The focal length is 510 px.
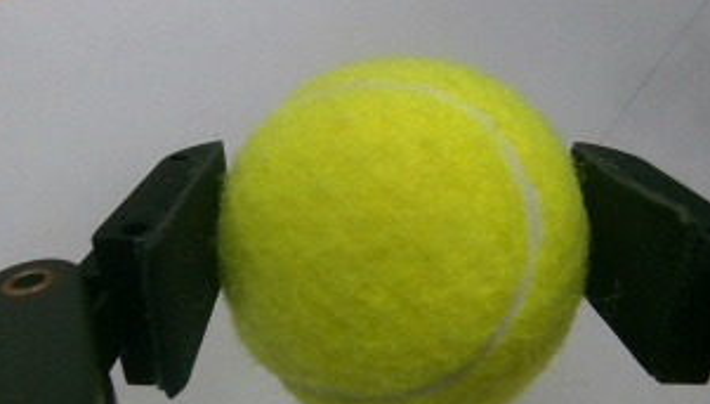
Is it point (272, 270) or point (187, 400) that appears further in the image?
point (187, 400)

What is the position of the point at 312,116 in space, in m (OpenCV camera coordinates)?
(-0.007, -0.014, 0.087)

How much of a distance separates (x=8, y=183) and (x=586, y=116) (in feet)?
0.93

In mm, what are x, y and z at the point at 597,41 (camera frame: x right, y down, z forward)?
(152, -100, 319)

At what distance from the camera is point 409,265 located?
0.08m

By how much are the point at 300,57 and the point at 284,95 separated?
1.20 inches

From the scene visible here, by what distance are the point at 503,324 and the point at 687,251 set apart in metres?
0.03

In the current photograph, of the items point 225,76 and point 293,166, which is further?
point 225,76

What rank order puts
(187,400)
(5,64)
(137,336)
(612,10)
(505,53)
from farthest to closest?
(612,10), (505,53), (5,64), (187,400), (137,336)

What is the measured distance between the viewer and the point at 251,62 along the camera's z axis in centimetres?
27.7

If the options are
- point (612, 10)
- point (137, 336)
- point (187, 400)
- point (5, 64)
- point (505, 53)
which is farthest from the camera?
point (612, 10)

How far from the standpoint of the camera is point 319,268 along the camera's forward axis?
82 millimetres

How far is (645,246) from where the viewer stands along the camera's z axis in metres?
0.09

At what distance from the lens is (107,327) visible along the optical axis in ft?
0.25

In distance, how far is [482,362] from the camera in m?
0.08

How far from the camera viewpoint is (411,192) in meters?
0.08

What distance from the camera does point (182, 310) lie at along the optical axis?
0.08 metres

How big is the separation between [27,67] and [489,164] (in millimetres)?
266

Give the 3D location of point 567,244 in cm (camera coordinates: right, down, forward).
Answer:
(3.6, 0.7, 8.5)

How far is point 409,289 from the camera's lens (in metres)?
0.08

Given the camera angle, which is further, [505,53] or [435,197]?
[505,53]

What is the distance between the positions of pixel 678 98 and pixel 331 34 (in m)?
0.20

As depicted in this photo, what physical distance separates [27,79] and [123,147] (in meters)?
0.07
